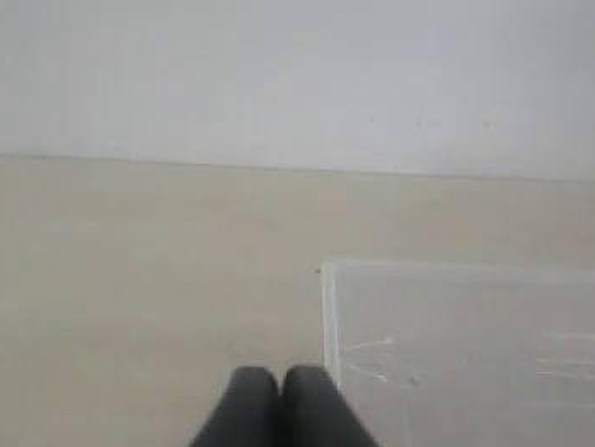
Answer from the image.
Pixel <566, 106> appears at a camera distance of sixty-six centimetres.
Measured in 3D, the distance from pixel <566, 106> to pixel <592, 354> is twenty-six centimetres.
Of pixel <162, 253> and pixel <287, 406>, the more remote from the camera is pixel <162, 253>.
Comparing pixel <592, 354> and pixel <46, 188>, the smaller distance from the camera belongs to pixel <592, 354>.
In this photo, of pixel <505, 278> and pixel <36, 193>, the one closer to the camera is pixel <505, 278>.
Straight-line distance, pixel <287, 406> to pixel <46, 188>: fifty-eight centimetres.
